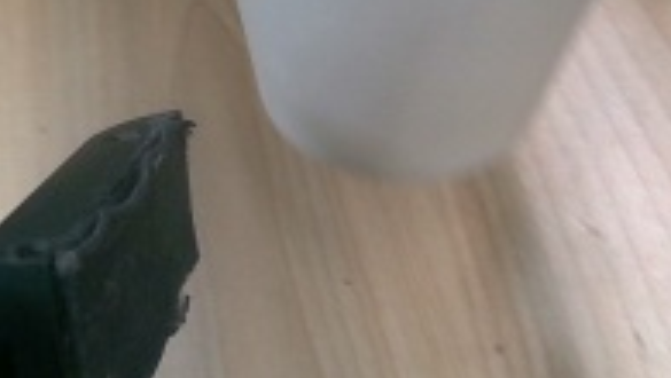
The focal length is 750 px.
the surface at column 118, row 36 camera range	22.3 centimeters
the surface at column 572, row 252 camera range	17.1 centimeters
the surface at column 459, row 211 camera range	18.1 centimeters
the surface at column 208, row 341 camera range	18.3 centimeters
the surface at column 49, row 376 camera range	7.0 centimeters
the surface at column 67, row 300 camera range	6.7 centimeters
